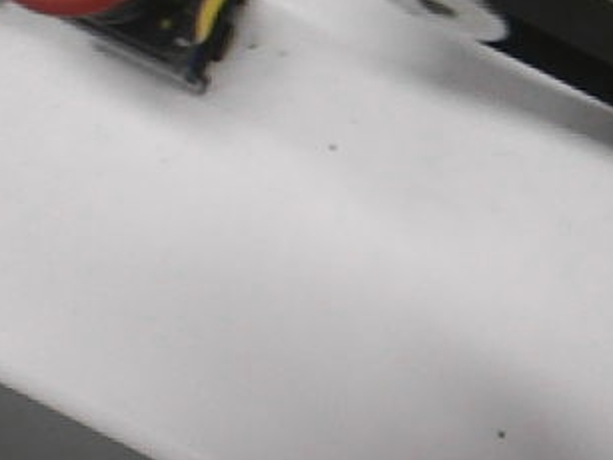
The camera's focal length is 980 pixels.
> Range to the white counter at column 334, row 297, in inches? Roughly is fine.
10
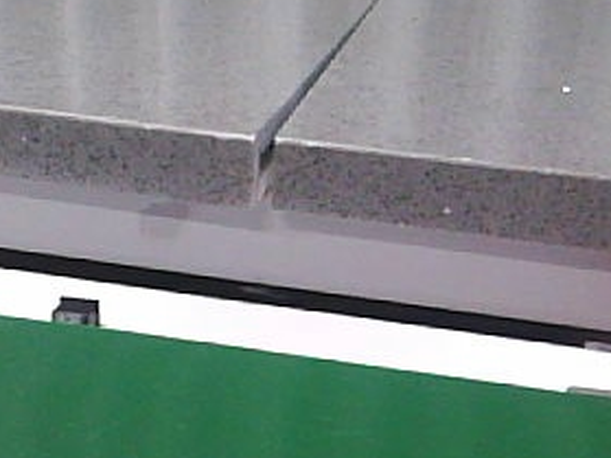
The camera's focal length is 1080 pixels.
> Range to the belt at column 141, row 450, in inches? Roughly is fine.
13
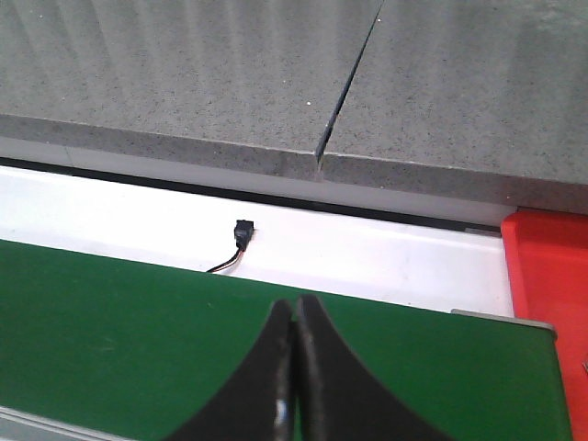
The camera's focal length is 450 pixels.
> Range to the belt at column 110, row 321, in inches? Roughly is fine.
15
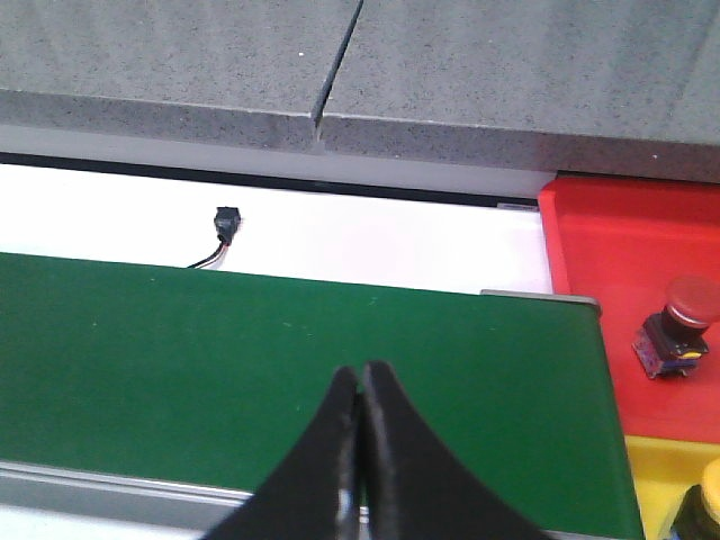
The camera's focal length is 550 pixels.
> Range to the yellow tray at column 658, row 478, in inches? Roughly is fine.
14
